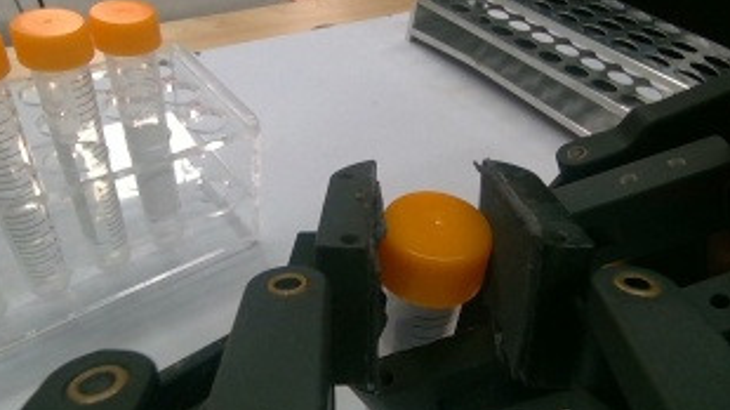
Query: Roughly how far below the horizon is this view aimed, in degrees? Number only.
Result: 42
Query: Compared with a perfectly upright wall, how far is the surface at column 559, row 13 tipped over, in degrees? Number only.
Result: 88
